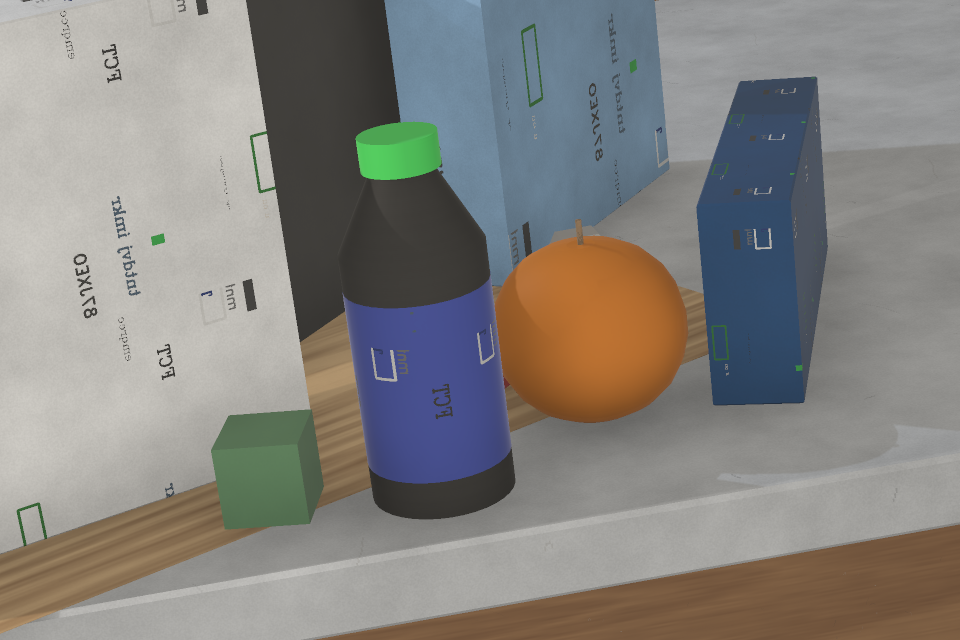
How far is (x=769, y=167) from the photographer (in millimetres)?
859

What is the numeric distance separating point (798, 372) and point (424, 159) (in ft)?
0.62

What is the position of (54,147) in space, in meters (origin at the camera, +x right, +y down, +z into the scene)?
(-0.157, -0.064, 0.770)

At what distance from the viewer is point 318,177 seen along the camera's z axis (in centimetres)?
98.5

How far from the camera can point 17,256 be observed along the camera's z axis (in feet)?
2.54

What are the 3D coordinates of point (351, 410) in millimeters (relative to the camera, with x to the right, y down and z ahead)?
(-55, 39, 894)

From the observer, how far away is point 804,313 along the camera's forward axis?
0.86 meters

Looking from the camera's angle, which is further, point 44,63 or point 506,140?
point 506,140

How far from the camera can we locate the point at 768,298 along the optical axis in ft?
2.73

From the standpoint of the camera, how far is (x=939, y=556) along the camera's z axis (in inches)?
70.82

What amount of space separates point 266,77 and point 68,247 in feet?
0.62

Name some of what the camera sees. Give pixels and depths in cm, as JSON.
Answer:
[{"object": "cube", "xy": [268, 469], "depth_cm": 78.5}, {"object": "bottle", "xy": [423, 334], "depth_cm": 75.7}]

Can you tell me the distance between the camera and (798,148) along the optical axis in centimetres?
88.0

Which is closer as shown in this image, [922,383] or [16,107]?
[16,107]

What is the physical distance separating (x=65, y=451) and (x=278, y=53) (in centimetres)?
23.7

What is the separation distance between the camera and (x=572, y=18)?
105.3cm

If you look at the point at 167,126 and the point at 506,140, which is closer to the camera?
the point at 167,126

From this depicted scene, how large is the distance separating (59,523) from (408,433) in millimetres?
146
